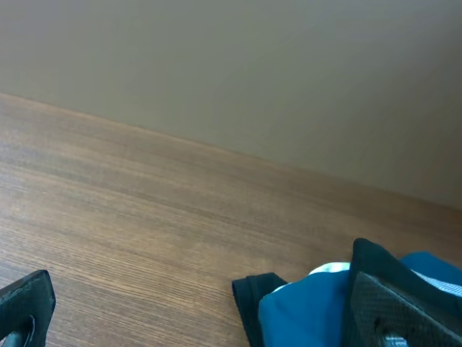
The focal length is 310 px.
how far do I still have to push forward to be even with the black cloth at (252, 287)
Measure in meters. 0.160 m along the approach axis.
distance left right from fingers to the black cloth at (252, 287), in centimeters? Should be 4.1 cm right.
